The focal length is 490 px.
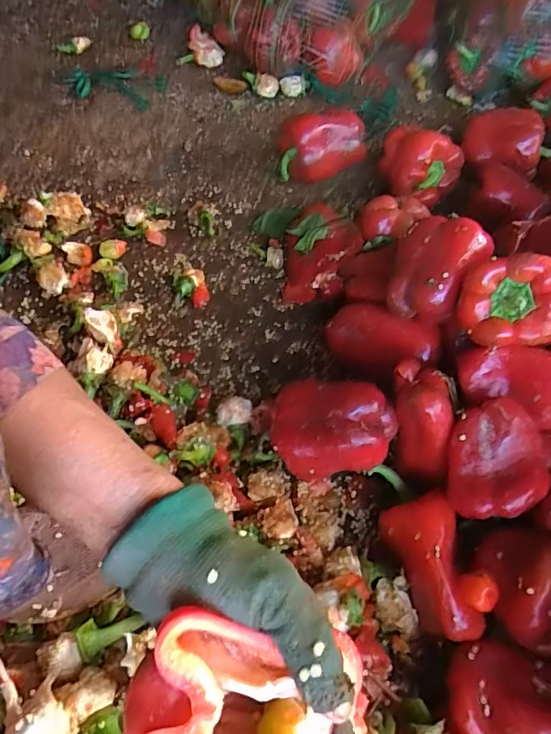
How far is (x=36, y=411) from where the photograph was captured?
0.817 ft

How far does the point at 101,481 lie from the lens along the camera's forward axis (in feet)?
0.81

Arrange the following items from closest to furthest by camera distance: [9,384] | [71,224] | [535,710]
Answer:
[9,384] → [535,710] → [71,224]

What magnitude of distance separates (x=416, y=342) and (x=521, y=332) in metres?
0.12

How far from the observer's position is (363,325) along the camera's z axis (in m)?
0.49

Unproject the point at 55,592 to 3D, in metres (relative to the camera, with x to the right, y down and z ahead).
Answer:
(-0.170, 0.175, 0.382)

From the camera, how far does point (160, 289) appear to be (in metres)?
0.59

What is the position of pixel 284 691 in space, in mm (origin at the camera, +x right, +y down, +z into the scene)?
(4, 150, 228)

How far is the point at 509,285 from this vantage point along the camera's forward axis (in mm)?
362

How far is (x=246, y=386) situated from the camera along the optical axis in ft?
1.78

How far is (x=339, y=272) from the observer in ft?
1.76

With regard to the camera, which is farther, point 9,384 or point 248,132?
point 248,132

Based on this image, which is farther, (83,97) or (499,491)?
(83,97)

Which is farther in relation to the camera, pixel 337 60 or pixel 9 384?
pixel 337 60

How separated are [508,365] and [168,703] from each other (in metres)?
0.33

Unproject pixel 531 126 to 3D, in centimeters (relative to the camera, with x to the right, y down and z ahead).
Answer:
(25.9, -24.3, 50.0)

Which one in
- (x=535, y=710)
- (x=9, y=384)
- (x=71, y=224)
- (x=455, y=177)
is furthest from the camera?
(x=71, y=224)

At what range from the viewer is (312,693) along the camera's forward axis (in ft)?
0.68

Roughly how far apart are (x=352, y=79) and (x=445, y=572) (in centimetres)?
56.1

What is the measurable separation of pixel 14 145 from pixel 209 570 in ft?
2.06

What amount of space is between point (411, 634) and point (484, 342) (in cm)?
24.8

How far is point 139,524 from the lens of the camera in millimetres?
232

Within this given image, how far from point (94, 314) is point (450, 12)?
1.709 feet
